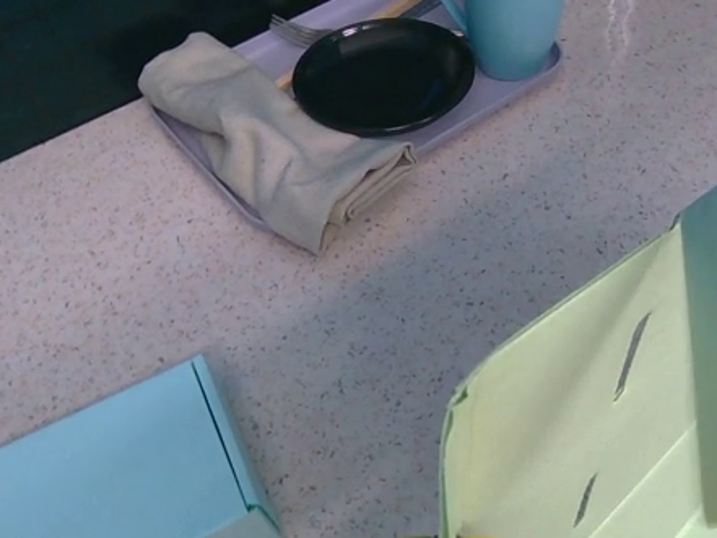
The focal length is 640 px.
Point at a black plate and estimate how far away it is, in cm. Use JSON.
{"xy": [381, 73], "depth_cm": 53.1}
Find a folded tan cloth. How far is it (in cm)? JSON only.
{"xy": [270, 130], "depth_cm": 44.0}
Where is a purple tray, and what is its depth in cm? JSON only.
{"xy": [470, 101], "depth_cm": 51.7}
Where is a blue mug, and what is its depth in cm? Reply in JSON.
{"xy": [506, 0], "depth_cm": 46.4}
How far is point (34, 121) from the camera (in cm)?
51.5
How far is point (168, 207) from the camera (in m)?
0.48
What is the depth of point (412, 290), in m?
0.42
